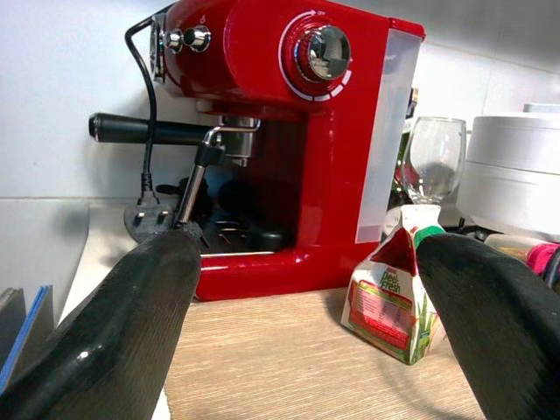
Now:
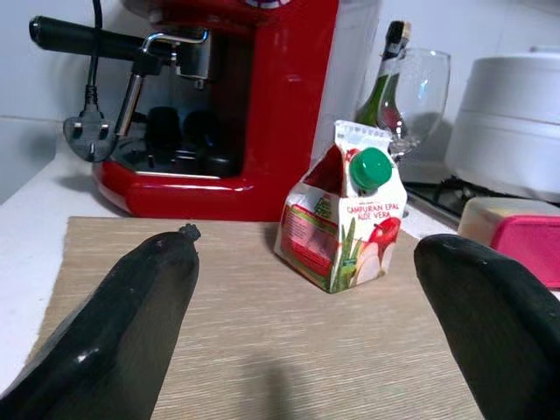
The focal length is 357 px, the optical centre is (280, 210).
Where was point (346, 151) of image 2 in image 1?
[410, 231]
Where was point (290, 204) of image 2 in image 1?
[357, 280]
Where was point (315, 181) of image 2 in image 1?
[379, 257]
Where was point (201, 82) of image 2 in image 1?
[245, 160]
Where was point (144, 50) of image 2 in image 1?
[207, 143]
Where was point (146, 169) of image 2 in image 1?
[203, 250]
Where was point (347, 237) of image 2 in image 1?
[422, 312]
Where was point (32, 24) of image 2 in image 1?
[92, 121]
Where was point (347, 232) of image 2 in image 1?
[422, 307]
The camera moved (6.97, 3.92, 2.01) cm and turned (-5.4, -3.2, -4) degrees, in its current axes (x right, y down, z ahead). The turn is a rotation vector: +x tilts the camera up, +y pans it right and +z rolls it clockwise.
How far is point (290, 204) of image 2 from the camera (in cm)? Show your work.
Match in image 1: (357, 280)
Lens distortion: small
With the camera's turn undone = (357, 280) rotated by (5.4, 3.2, 4) degrees = (373, 252)
Disparity in x = 373 − 290 = 83 px
Pixels from centre = 373 − 280 = 93 px
Depth = (focal length × move right − pixels from centre × move ahead) / disparity = (357 × 6.97 − 93 × 2.01) / 83 = (2488.29 − 186.93) / 83 = 2301.36 / 83 = 27.7 cm
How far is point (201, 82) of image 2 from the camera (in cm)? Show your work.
Match in image 1: (245, 160)
Lens distortion: small
With the camera's turn undone = (245, 160) rotated by (5.4, 3.2, 4) degrees = (269, 124)
Disparity in x = 269 − 201 = 68 px
Pixels from centre = 269 − 280 = -11 px
Depth = (focal length × move right − pixels from centre × move ahead) / disparity = (357 × 6.97 − (-11) × 2.01) / 68 = (2488.29 − (-22.11)) / 68 = 2510.4 / 68 = 36.9 cm
